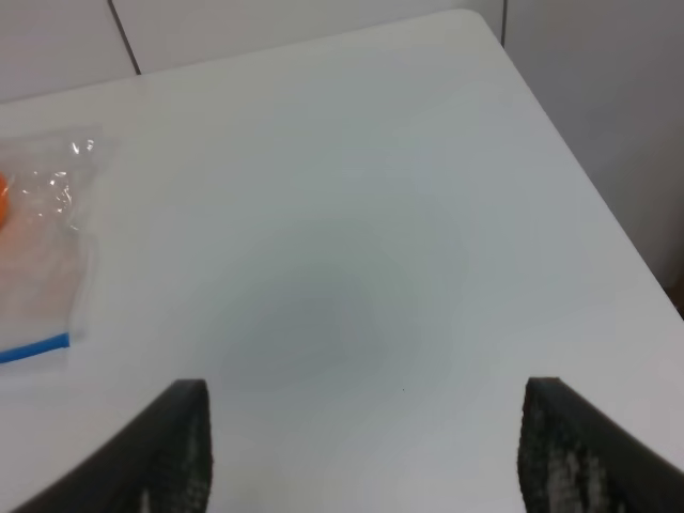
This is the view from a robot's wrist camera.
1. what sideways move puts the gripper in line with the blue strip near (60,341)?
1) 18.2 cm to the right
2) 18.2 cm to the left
2
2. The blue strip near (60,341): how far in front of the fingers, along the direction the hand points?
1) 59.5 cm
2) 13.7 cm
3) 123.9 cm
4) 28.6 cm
4
